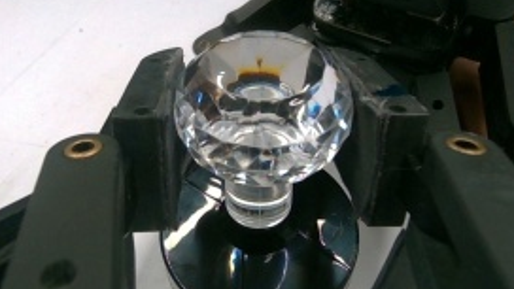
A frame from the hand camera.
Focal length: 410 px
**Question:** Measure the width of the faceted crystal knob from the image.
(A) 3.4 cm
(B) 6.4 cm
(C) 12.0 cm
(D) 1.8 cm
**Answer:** A

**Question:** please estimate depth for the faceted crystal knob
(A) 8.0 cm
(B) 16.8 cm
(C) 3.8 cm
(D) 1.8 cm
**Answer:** A

